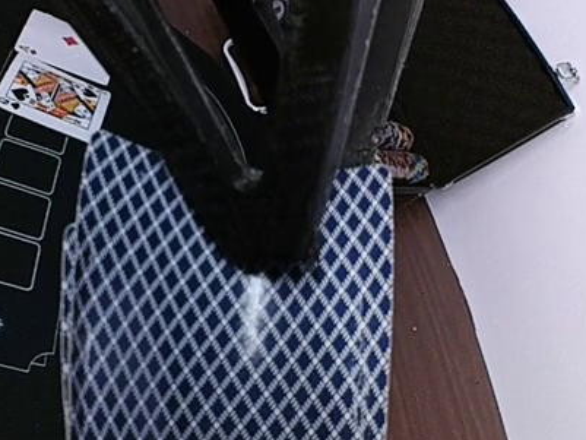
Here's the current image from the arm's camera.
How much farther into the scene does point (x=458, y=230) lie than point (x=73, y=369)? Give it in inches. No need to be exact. 22 inches.
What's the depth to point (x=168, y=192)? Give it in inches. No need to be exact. 3 inches.
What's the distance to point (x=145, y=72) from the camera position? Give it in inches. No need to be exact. 3 inches.
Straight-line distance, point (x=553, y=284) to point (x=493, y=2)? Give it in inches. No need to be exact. 14 inches.
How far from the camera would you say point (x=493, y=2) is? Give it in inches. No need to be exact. 22 inches.
